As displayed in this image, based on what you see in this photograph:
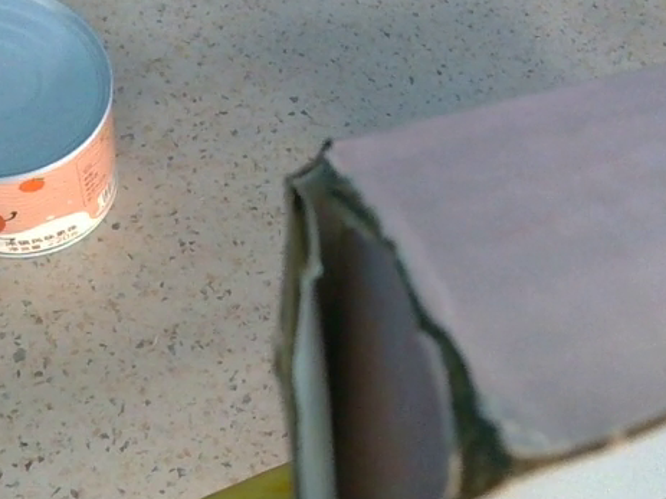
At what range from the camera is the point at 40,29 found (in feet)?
0.619

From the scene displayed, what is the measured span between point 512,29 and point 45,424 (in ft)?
1.111

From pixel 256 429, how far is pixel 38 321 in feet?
0.305

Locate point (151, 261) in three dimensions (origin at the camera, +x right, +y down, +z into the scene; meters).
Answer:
(-0.075, 0.005, 0.231)

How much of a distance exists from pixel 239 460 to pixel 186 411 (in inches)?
1.10

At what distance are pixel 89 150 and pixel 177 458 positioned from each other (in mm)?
114

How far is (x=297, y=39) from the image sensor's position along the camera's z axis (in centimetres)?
30.3

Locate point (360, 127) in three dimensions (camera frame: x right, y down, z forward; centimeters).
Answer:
(1.4, -6.2, 29.3)

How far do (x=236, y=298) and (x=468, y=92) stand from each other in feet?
0.606

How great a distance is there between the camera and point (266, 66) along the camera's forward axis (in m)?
0.290

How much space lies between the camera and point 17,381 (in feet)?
0.651

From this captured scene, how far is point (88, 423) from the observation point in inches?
7.87

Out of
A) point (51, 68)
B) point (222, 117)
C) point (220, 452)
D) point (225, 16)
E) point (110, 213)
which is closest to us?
point (51, 68)

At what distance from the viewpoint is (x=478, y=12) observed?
1.172 ft

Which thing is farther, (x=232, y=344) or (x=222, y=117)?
(x=222, y=117)

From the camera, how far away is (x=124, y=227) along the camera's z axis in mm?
234

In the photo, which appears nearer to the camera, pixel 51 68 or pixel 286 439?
pixel 51 68

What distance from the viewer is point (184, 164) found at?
25.4 cm

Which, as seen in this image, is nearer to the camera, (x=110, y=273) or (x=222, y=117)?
(x=110, y=273)

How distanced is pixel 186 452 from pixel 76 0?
0.216 meters

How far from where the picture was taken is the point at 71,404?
20.1 cm

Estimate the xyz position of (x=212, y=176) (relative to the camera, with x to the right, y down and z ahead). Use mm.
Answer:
(-55, -33, 256)

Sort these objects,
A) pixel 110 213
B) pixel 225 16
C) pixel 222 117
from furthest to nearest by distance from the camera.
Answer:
pixel 225 16 > pixel 222 117 > pixel 110 213
